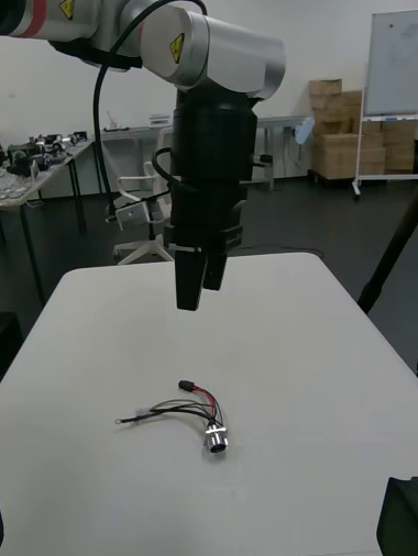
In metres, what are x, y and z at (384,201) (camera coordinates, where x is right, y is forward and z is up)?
(1.739, 4.338, 0.759)

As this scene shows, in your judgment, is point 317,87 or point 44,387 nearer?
point 44,387

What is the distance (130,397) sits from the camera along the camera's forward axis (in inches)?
28.34

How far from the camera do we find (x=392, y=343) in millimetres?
2202

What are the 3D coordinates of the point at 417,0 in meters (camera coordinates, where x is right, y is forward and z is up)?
(2.156, 4.512, 2.877)

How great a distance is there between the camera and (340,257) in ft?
10.27

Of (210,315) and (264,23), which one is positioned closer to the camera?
(210,315)

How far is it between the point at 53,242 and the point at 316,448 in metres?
3.54

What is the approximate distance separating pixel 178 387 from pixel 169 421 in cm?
8.3

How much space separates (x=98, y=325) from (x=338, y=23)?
4.83 metres

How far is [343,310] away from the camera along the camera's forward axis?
3.128ft

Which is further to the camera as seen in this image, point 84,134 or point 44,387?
point 84,134

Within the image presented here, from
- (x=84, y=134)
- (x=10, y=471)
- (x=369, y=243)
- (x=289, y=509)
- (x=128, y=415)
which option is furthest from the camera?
(x=84, y=134)

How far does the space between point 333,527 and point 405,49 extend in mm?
4833

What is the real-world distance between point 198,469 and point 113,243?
3211 millimetres

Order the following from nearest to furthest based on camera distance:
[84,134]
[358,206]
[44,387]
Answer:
[44,387]
[358,206]
[84,134]

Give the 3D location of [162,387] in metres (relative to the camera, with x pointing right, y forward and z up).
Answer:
(-0.081, 0.741, -0.188)

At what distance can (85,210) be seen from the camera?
180.44 inches

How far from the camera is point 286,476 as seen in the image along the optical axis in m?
0.56

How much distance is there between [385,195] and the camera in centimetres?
458.6

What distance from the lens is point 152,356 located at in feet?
2.71

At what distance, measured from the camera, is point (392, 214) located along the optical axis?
155.94 inches

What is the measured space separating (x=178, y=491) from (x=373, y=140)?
4.82 m
